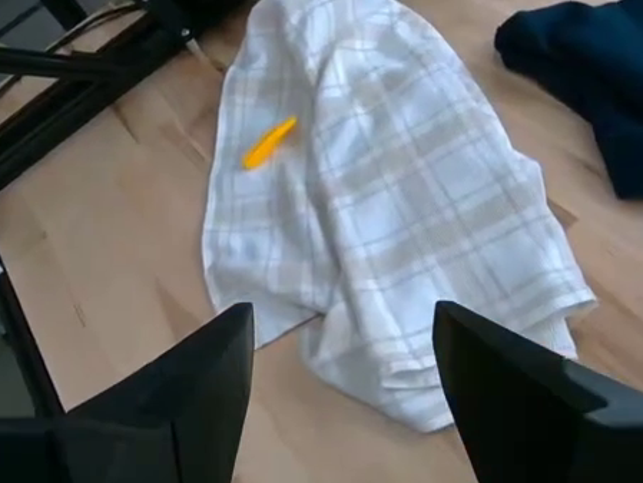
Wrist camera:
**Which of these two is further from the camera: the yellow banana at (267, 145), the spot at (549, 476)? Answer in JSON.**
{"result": "yellow banana at (267, 145)"}

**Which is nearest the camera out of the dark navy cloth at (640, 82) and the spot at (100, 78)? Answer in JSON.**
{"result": "dark navy cloth at (640, 82)"}

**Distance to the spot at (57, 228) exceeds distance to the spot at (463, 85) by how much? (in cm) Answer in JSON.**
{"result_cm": 8.2}

